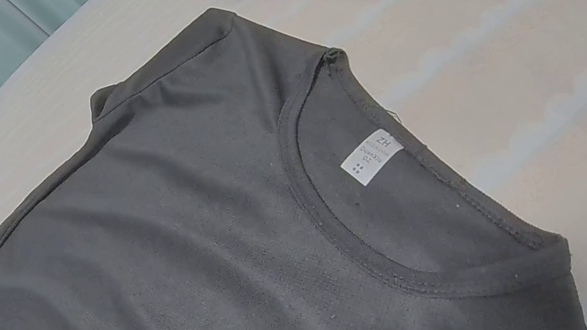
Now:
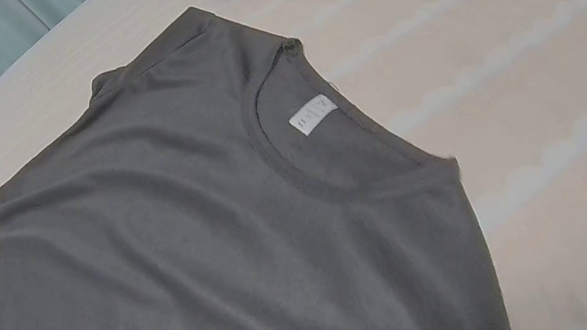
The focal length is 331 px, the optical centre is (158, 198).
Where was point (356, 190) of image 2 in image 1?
[437, 273]
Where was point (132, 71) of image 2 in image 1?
[140, 83]
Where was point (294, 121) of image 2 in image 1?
[347, 165]
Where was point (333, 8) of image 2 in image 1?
[376, 9]
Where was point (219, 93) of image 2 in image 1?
[243, 119]
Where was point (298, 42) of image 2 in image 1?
[342, 53]
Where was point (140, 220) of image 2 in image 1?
[152, 288]
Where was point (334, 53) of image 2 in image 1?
[386, 68]
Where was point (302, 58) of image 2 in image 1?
[348, 75]
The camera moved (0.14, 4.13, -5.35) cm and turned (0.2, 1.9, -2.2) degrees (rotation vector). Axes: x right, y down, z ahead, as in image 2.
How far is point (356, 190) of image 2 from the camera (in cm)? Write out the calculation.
In image 1: (437, 273)
Lens distortion: too large to triangulate
Depth by eye ≈ 17.1 cm
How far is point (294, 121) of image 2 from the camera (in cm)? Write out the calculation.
In image 1: (347, 165)
Lens distortion: too large to triangulate
Depth by eye ≈ 22.6 cm
